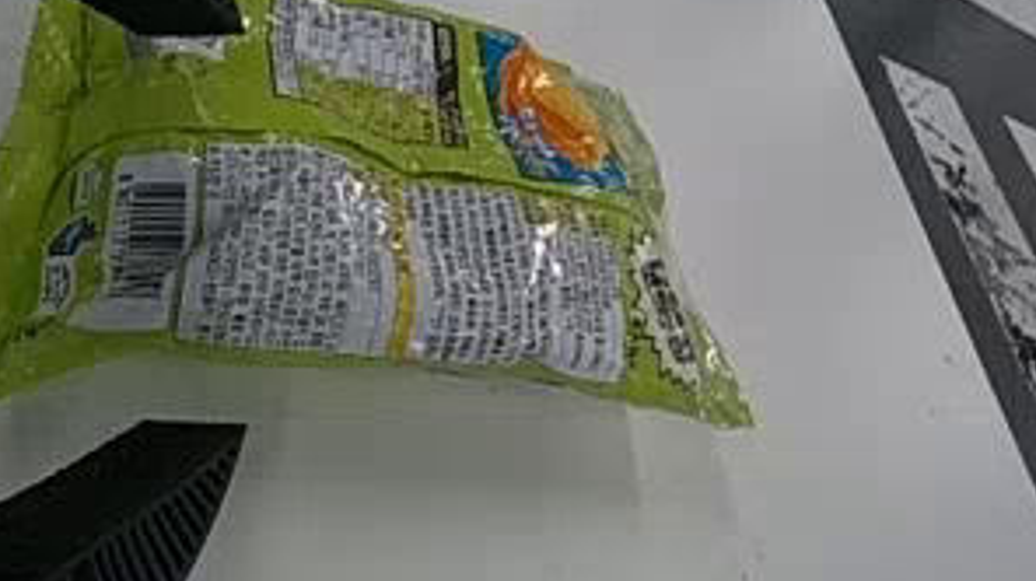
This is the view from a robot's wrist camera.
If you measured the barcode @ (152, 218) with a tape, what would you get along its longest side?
2.7 cm
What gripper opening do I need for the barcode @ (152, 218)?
1.8 cm
